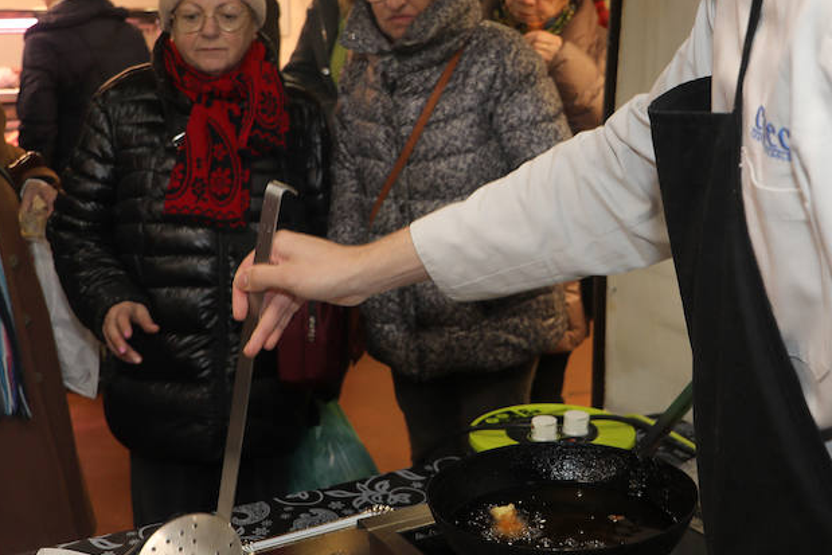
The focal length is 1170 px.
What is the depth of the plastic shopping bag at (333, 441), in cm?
255.1
